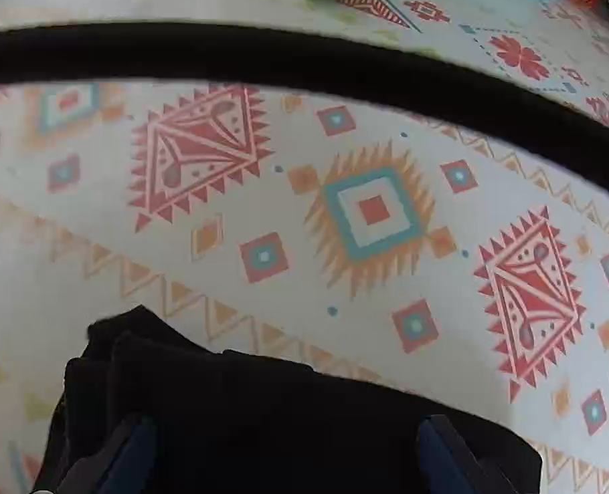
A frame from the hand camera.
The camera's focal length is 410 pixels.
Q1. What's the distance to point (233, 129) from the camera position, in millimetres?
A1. 185

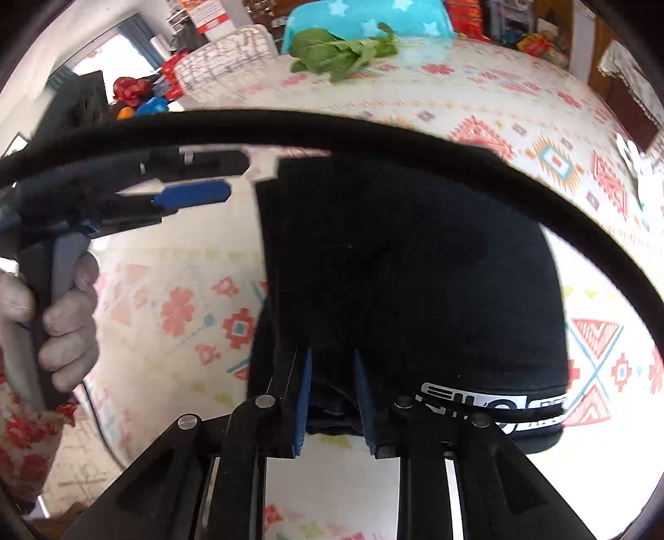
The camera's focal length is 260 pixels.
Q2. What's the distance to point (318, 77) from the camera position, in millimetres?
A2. 305

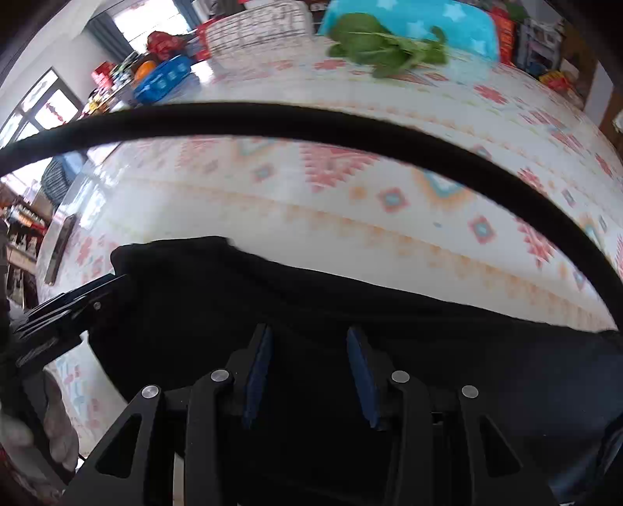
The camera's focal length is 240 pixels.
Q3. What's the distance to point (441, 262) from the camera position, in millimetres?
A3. 134

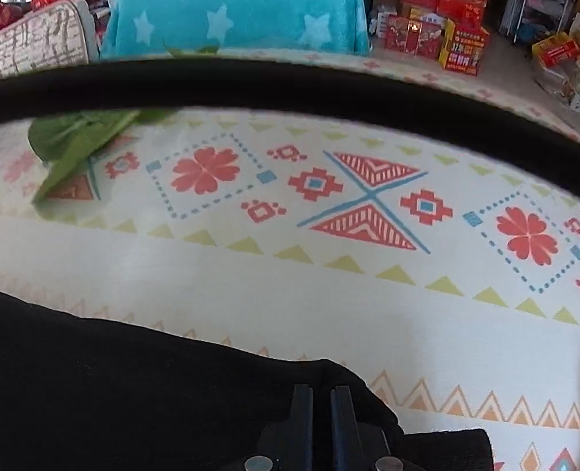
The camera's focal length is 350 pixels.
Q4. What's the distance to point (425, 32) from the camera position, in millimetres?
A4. 1972

